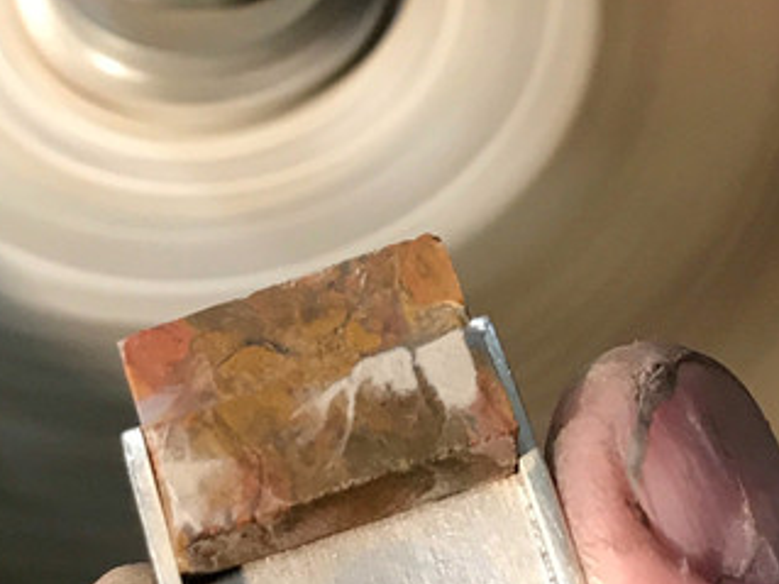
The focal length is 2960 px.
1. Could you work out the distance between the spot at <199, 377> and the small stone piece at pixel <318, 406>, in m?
0.009 meters
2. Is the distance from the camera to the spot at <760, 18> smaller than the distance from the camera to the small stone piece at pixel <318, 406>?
Nope
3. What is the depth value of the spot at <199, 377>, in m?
0.205 meters
